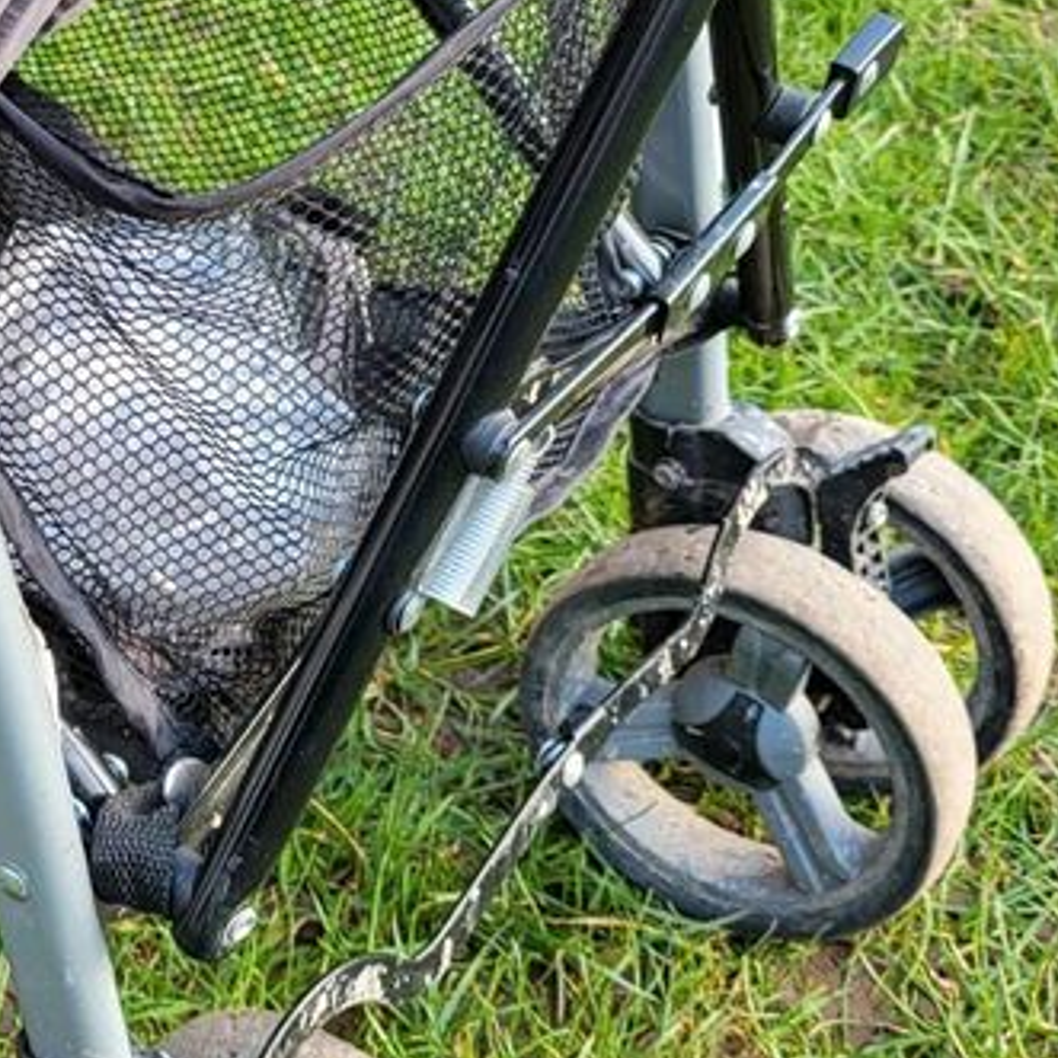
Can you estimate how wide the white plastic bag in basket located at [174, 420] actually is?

11.6 cm

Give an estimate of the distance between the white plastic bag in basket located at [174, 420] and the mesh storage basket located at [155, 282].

4.3 cm

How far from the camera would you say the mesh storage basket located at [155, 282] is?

108.1 cm

